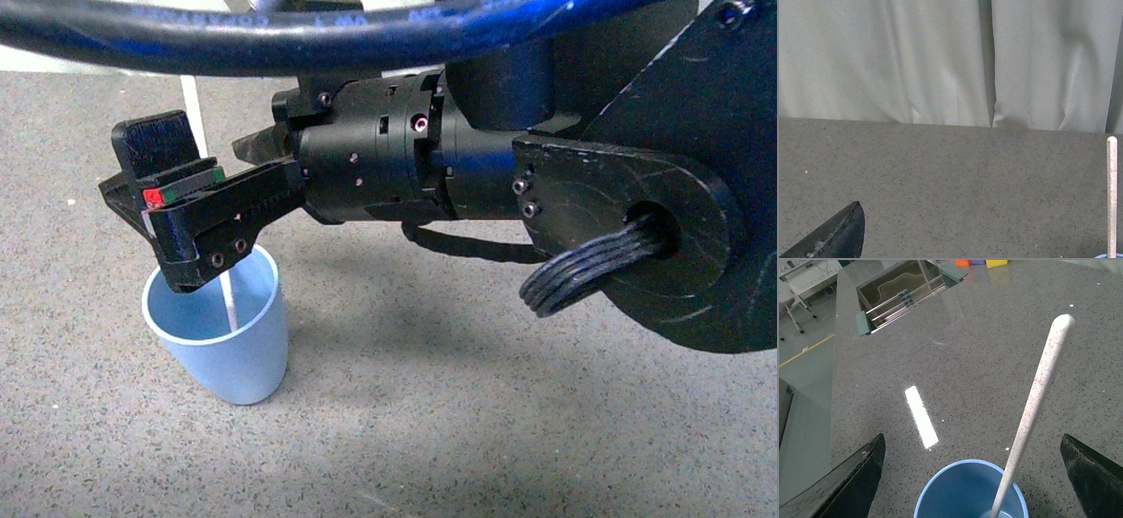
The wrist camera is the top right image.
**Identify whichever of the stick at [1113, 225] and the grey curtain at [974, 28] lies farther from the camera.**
The grey curtain sits farther back.

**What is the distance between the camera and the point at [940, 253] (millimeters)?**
Close to 415 mm.

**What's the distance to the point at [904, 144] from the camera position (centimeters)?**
I'd say 63.9 cm.

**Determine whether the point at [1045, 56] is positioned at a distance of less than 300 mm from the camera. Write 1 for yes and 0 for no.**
0

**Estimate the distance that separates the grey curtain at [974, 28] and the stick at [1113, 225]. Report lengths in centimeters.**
About 41.2 cm.

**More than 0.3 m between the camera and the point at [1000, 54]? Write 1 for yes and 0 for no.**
1

